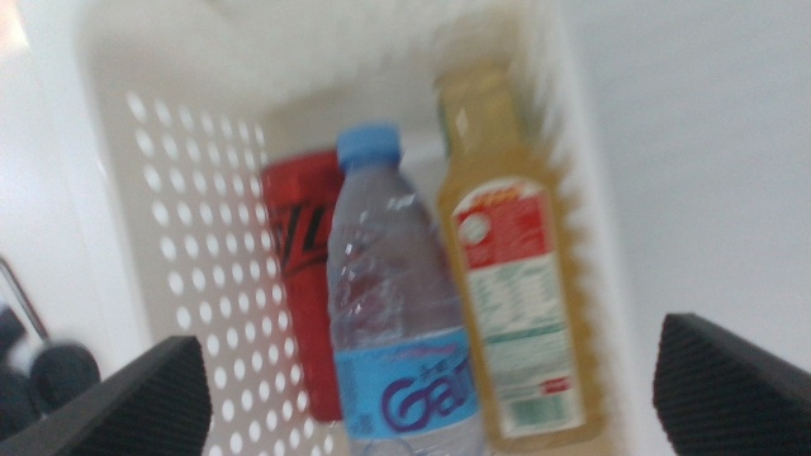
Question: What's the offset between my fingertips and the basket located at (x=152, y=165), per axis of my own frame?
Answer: Left by 11.3 centimeters; up by 0.8 centimeters; forward by 14.3 centimeters.

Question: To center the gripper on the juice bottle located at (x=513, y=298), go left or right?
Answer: Right.

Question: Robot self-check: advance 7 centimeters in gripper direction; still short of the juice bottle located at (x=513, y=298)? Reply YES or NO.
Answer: YES.

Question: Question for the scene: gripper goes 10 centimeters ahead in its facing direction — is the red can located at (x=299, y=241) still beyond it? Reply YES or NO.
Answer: YES.

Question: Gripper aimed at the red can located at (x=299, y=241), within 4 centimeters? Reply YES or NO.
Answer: NO.

